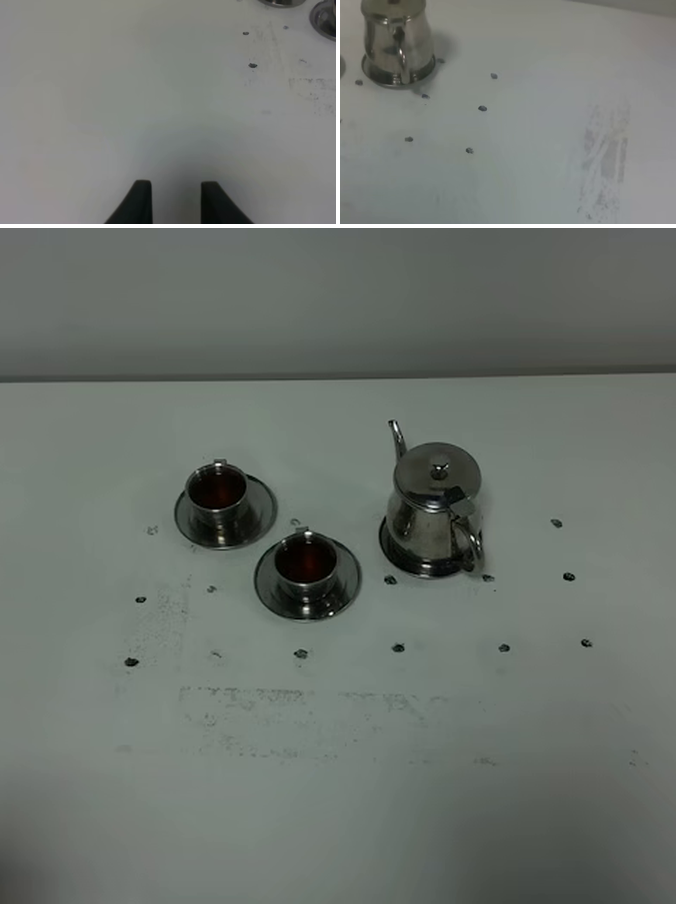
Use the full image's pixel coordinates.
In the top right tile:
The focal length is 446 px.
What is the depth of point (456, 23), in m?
0.646
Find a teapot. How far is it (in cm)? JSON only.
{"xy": [396, 39], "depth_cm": 51.7}
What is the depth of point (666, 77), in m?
0.580
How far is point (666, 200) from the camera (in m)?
0.456
